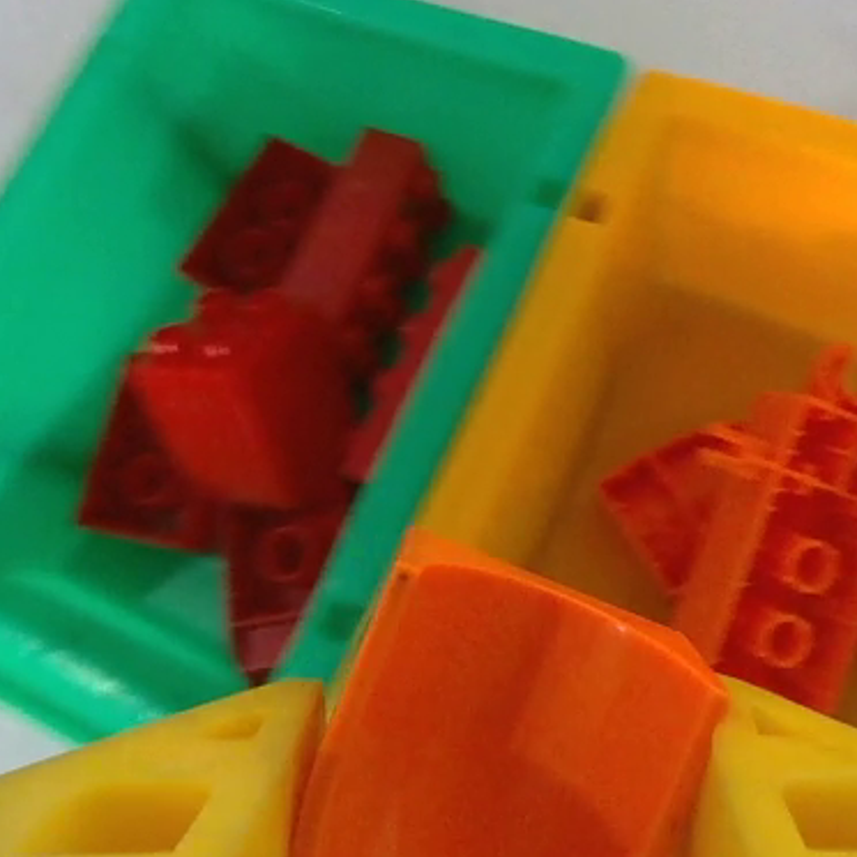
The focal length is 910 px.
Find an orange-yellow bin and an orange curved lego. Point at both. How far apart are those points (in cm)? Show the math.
Orange-yellow bin: at (742, 233), depth ≈ 20.4 cm
Orange curved lego: at (512, 763), depth ≈ 8.2 cm
Offset in the image plane ≈ 8.7 cm
Depth offset = 20.4 - 8.2 = 12.2 cm
Straight-line distance = sqrt(offset in the image plane^2 + depth offset^2) = sqrt(8.7^2 + 12.2^2) = 15.0 cm
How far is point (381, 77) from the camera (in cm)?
21.4
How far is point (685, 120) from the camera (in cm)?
17.7
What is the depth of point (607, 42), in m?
0.278
